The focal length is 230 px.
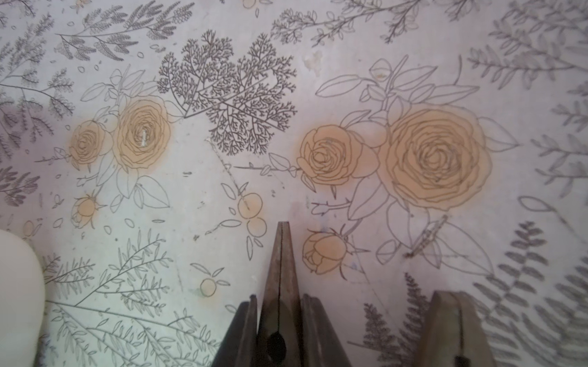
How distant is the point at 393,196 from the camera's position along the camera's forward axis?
93 millimetres

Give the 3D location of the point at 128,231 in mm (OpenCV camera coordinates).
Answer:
(-86, 23, 114)

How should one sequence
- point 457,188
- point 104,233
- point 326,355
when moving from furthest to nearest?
point 104,233
point 457,188
point 326,355

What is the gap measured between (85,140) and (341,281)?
0.502 ft

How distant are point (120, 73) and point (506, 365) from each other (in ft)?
0.678

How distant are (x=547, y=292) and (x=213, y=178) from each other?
0.128 m

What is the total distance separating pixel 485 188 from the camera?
87mm

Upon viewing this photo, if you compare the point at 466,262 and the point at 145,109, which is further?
the point at 145,109

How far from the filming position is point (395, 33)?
0.316ft

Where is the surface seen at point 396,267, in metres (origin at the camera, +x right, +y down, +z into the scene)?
(0.038, 0.029, 0.090)

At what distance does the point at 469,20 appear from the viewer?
3.62 inches

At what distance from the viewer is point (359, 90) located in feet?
0.321

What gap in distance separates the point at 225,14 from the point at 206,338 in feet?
0.471

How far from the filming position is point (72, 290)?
11.9 centimetres

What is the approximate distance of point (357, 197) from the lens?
9.5cm

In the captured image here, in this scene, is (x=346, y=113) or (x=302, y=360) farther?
(x=346, y=113)

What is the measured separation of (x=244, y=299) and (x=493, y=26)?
0.138 metres

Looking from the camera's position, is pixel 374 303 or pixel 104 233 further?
pixel 104 233

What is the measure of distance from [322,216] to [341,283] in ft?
0.083

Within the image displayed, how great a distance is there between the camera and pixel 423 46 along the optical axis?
0.094m

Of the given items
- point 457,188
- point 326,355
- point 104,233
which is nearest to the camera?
point 326,355

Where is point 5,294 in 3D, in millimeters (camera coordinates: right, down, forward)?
(-146, 52, 106)

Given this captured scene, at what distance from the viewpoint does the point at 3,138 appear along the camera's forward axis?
13.5cm
